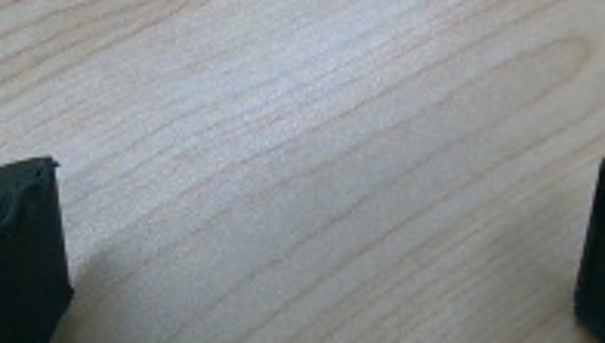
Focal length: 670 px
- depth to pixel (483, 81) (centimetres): 12.2
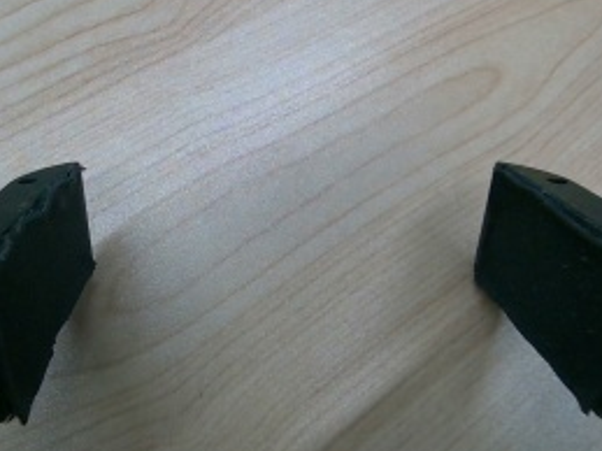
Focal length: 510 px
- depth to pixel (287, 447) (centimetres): 9.1
